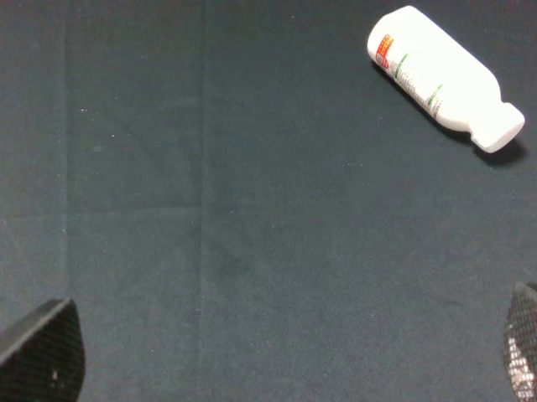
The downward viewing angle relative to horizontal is 59 deg.
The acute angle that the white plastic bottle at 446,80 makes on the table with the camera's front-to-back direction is 39 deg.
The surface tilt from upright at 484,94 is 70 deg.
